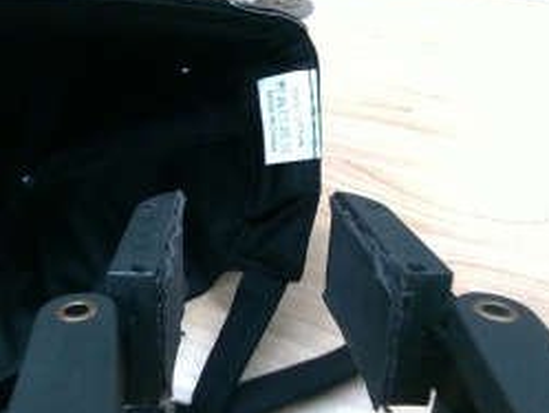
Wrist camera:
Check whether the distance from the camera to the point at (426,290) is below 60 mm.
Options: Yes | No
No
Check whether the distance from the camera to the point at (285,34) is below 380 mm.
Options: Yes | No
Yes
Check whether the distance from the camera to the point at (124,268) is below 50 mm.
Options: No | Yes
No
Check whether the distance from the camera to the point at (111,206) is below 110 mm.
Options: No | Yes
No
